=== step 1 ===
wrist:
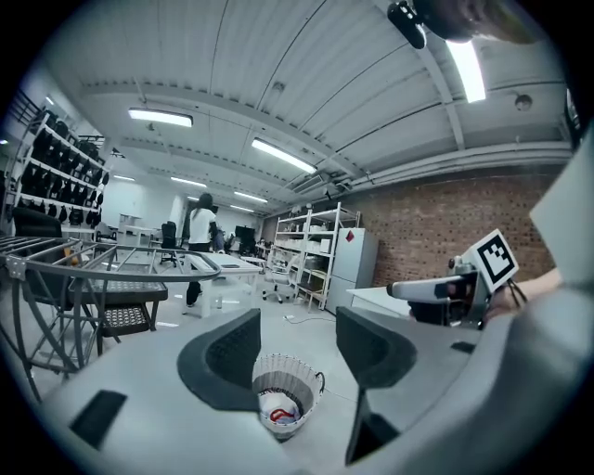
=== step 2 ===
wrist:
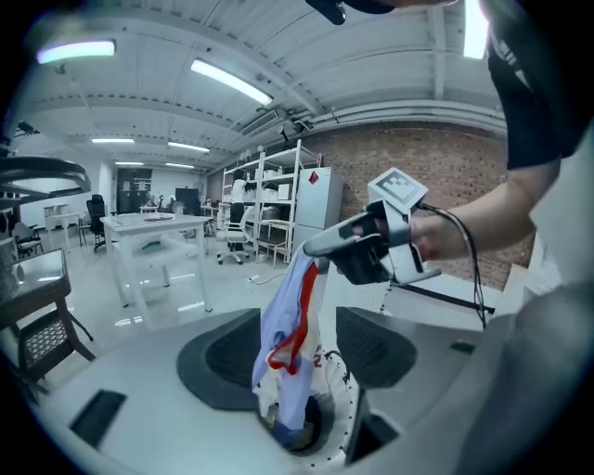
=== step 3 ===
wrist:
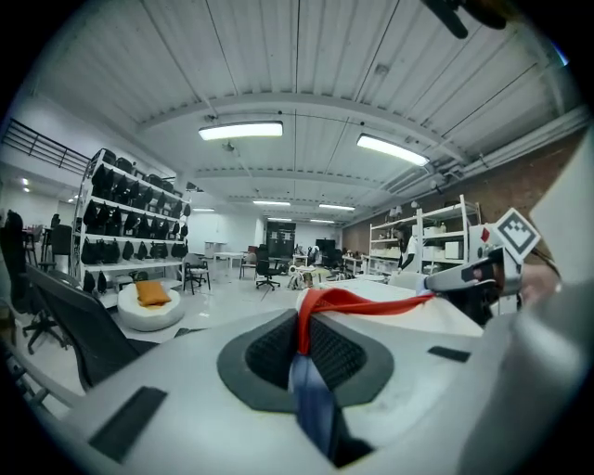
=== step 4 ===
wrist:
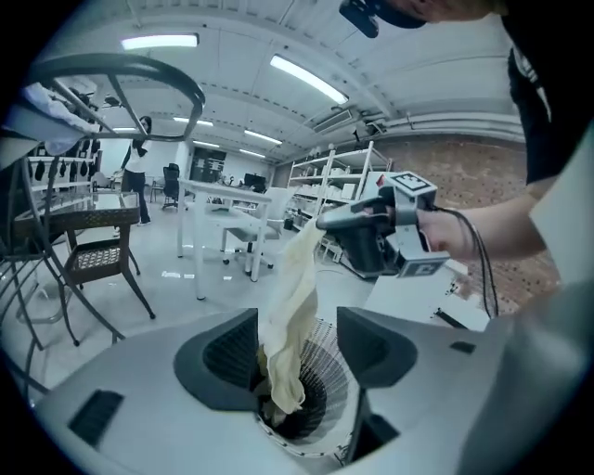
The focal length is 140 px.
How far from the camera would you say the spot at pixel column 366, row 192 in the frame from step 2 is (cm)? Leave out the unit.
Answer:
207
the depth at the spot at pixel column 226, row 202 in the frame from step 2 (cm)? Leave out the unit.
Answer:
389
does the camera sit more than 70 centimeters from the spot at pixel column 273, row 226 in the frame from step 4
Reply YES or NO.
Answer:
YES.
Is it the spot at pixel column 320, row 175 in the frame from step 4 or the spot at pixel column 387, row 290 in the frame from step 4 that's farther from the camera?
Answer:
spot at pixel column 320, row 175 in the frame from step 4
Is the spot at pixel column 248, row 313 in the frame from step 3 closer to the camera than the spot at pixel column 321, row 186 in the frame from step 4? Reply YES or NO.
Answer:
YES.
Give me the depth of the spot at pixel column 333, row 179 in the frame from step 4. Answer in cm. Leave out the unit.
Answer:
269
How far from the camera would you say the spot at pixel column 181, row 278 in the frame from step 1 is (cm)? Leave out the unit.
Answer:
35
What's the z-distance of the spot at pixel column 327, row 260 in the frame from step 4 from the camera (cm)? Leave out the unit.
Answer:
230
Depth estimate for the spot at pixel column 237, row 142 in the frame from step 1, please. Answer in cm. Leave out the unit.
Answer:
241
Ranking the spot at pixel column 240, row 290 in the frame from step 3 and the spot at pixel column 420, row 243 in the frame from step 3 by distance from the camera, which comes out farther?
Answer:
spot at pixel column 240, row 290 in the frame from step 3
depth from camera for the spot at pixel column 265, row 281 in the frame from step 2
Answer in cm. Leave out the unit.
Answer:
168
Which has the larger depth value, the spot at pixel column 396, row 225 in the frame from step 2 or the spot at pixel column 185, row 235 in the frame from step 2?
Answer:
spot at pixel column 185, row 235 in the frame from step 2
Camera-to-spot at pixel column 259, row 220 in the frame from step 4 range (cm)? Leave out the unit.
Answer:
108
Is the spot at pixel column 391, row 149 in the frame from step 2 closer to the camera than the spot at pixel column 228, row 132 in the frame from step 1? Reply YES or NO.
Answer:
YES.
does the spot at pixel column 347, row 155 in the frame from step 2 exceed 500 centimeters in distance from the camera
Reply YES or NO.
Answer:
NO.
